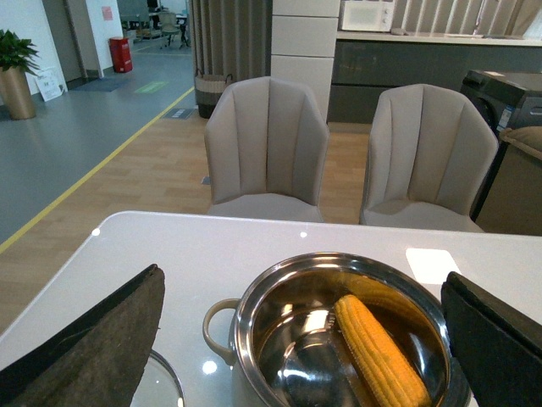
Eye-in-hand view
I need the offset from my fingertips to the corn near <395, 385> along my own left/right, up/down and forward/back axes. right by 12.2 centimetres, then down by 26.3 centimetres, then forward by 13.1 centimetres
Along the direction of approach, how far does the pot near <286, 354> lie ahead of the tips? 19.8 centimetres
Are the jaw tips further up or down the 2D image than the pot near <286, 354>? up
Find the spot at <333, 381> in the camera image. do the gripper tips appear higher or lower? higher
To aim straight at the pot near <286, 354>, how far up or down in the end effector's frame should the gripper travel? down by 30.2 centimetres
